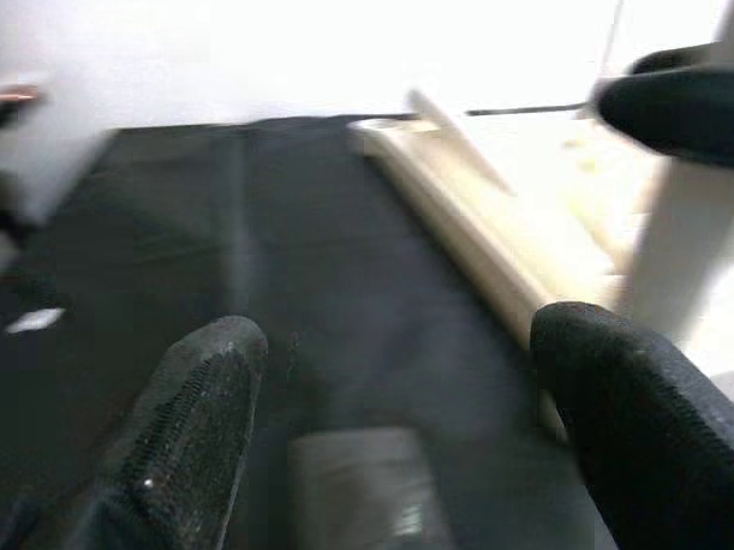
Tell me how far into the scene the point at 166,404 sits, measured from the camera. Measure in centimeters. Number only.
7

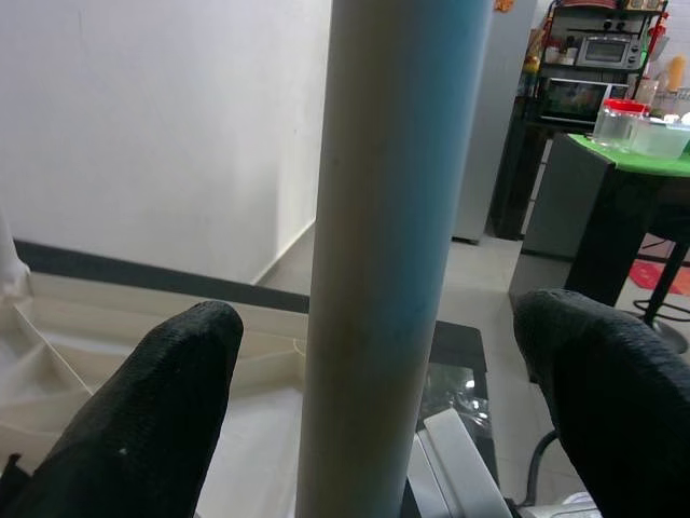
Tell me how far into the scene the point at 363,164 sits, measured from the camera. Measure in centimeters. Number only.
8

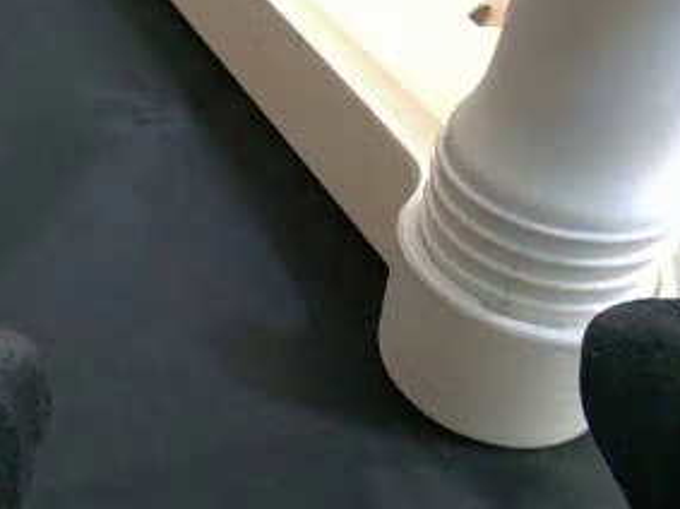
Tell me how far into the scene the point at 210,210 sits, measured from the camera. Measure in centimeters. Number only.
24

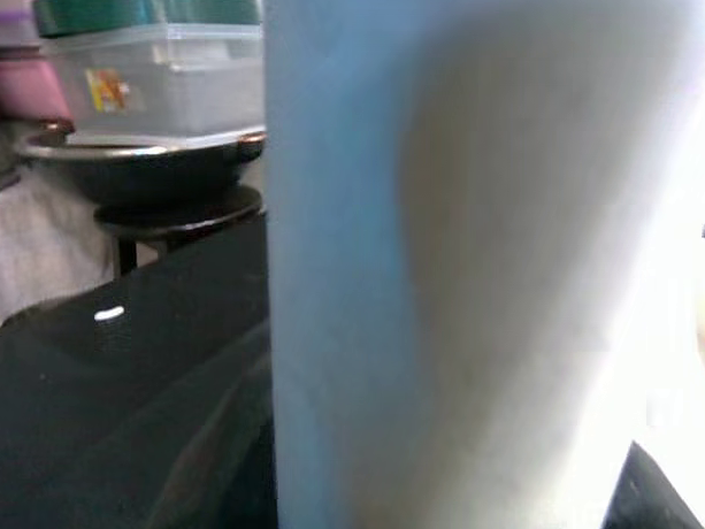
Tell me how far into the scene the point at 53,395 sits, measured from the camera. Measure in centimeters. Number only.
25

